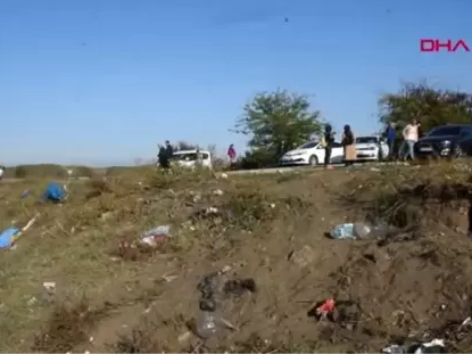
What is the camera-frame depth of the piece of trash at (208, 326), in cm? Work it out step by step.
Opposite edges: (207, 311), (207, 338)
Actual size across the view ≈ 28.2 cm
Size in the image = 338 - 311 = 27 px
Focal length ≈ 730 px
Depth = focal length · actual size / size in the image = 730 · 28.2 / 27 = 762.4 cm
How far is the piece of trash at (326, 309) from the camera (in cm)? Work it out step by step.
Opposite edges: (315, 315), (336, 302)
Actual size across the view ≈ 24.4 cm
Size in the image = √((336 - 315)² + (315 - 302)²) = 25 px
Depth = focal length · actual size / size in the image = 730 · 24.4 / 25 = 712.5 cm
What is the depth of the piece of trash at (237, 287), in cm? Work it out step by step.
Opposite edges: (223, 287), (256, 285)
Actual size across the view ≈ 36.2 cm
Size in the image = √((256 - 223)² + (287 - 285)²) = 33 px
Depth = focal length · actual size / size in the image = 730 · 36.2 / 33 = 800.8 cm
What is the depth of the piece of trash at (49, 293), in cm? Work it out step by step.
Opposite edges: (49, 281), (49, 302)
Actual size across the view ≈ 27.0 cm
Size in the image = 302 - 281 = 21 px
Depth = focal length · actual size / size in the image = 730 · 27.0 / 21 = 938.6 cm
